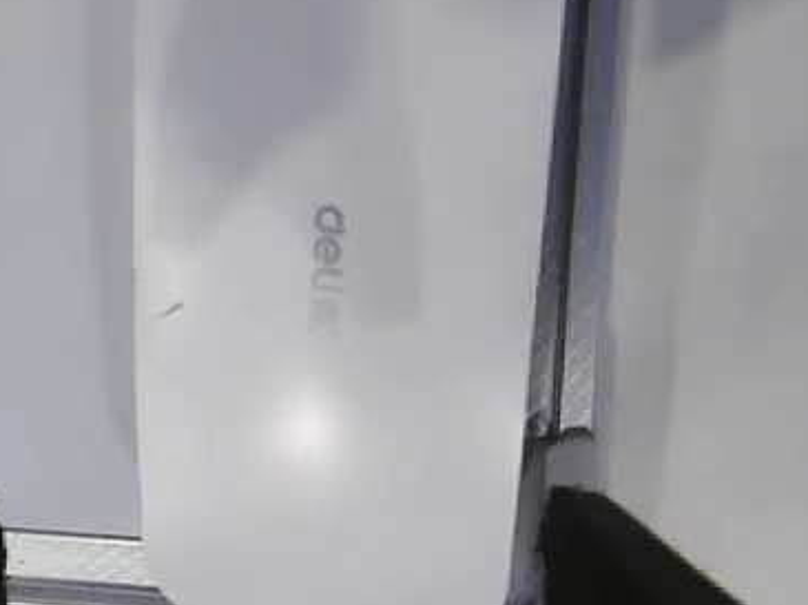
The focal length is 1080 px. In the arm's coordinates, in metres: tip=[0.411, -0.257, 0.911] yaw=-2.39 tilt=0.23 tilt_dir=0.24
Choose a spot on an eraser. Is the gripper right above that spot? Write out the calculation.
Eraser: pixel (342, 244)
Going straight down, the gripper lands at: (324, 397)
Gap right in the picture: about 0.003 m
Gap up in the picture: about 0.025 m
Picture right, in the arm's axes = (cos(yaw), sin(yaw)) = (cos(-2.39), sin(-2.39)) = (-0.731, -0.683)
Picture up, in the arm's axes = (-sin(yaw), cos(yaw)) = (0.683, -0.731)
Move = gap right * picture right + gap up * picture up = 0.003 * (-0.731, -0.683) + 0.025 * (0.683, -0.731) = (0.015, -0.020) m
Target = tip + move = (0.411, -0.257) + (0.015, -0.020) = (0.426, -0.277) m
Distance to move = sqrt(0.015^2 + (-0.020)^2) = 0.025 m
Lined up (within 0.02 m)? 0.025 >= 0.02, so no
